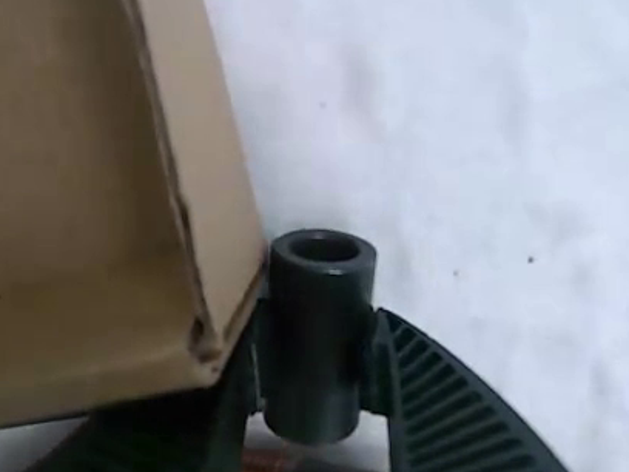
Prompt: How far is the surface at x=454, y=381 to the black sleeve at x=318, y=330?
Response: 24 mm

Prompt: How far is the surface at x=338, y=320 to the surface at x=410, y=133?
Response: 34 mm

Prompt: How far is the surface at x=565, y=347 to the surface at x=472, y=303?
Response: 20 mm

